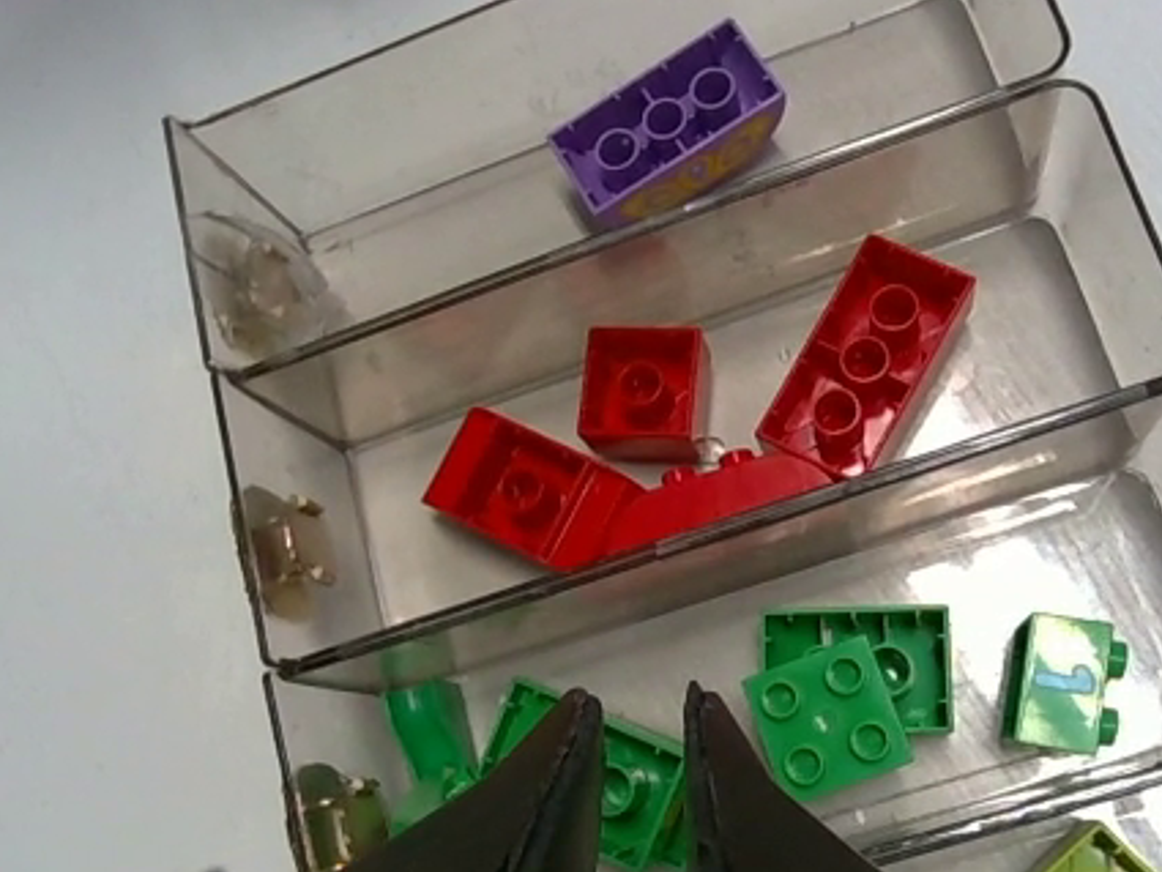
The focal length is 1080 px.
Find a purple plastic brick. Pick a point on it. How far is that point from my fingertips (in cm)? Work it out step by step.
Where the fingertips would meet: pixel (641, 717), depth ≈ 14.9 cm
Purple plastic brick: pixel (695, 118), depth ≈ 31.2 cm
Forward = object depth − fingertip depth = 31.2 − 14.9 = 16.3 cm
Right of the fingertips ≈ 0.9 cm
Down from the fingertips ≈ -15.7 cm
Straight-line distance = √(forward² + right² + down²) = √(16.3² + 0.9² + (-15.7)²) = 22.6 cm
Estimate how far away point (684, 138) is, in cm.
30.7
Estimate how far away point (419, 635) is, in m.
0.26
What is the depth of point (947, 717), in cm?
26.2
